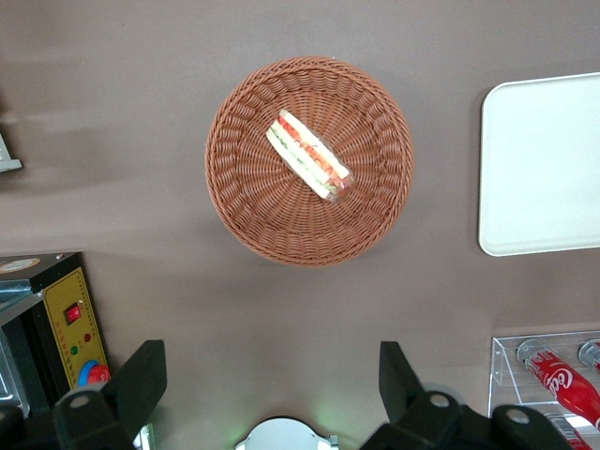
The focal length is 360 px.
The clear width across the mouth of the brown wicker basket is 27.5 cm.
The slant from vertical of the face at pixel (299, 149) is 50°.
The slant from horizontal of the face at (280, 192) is 1°.
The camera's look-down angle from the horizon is 75°.
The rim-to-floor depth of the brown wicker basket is 4.7 cm.
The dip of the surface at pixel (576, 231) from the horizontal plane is 1°.
